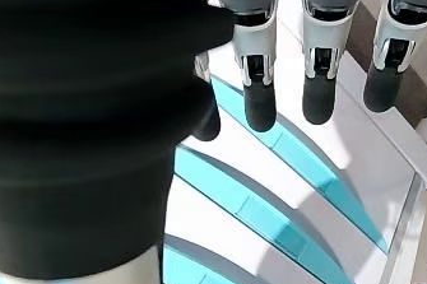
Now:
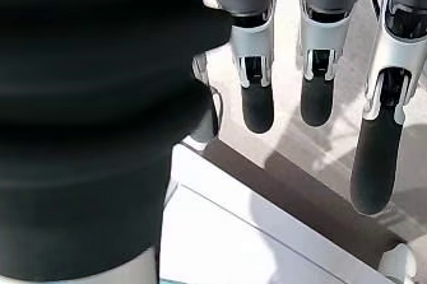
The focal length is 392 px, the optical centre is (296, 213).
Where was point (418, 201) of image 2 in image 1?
out of view
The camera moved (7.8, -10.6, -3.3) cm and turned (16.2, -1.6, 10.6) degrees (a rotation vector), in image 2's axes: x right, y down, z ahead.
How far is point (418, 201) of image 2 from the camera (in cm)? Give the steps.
In image 1: out of view, so can't triangulate
Depth ≈ 86.9 cm
